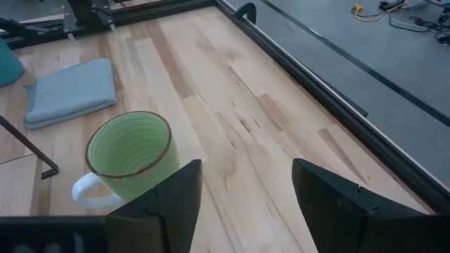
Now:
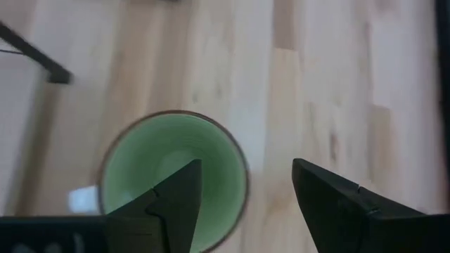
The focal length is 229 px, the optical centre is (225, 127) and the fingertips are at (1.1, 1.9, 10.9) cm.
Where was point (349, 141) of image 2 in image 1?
[253, 118]
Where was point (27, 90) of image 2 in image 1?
[31, 174]
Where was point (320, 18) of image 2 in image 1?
[201, 75]
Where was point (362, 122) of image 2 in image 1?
[255, 106]
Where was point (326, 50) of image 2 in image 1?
[213, 86]
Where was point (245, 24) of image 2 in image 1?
[160, 96]
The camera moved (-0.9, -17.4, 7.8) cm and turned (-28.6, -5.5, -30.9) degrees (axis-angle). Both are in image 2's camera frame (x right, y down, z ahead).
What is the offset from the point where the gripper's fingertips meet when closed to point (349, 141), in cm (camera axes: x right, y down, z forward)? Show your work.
In image 1: (253, 118)
Lens distortion: small
Without the rotation = (253, 118) rotated by (28.6, 5.5, 30.9) degrees = (315, 22)
Disparity in y = 22 - 141 = -119 px
Pixels from centre = 22 - 127 = -105 px
Depth = (focal length × move down - pixels from centre × move ahead) / disparity = (229 × (-17.4) - (-105) × 7.8) / (-119) = (-3984.6 - (-819)) / (-119) = -3165.6 / (-119) = 26.6 cm
Right of the camera = (x - centre x) × depth / focal length = (349 - 225) × 26.6 / 229 = 14.4 cm
Down from the camera = (y - centre y) × depth / focal length = (141 - 127) × 26.6 / 229 = 1.6 cm
Offset = (right, down, depth) - fingertips = (14.4, 1.6, 26.6) - (1.1, 1.9, 10.9) = (13.3, -0.3, 15.7) cm
Between the fingers? no
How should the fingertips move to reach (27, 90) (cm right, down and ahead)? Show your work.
In image 1: (31, 174)
Lens distortion: small
Without the rotation = (31, 174) rotated by (28.6, 5.5, 30.9) degrees = (77, -47)
Disparity in y = -47 - 90 = -137 px
Pixels from centre = -47 - 127 = -174 px
Depth = (focal length × move down - pixels from centre × move ahead) / disparity = (229 × (-17.4) - (-174) × 7.8) / (-137) = (-3984.6 - (-1357.2)) / (-137) = -2627.4 / (-137) = 19.2 cm
Right of the camera ≈ -16.9 cm
Down from the camera ≈ -3.2 cm
Offset = (right, down, depth) - fingertips = (-16.9, -3.2, 19.2) - (1.1, 1.9, 10.9) = (-18.0, -5.1, 8.3) cm
Between the fingers? no
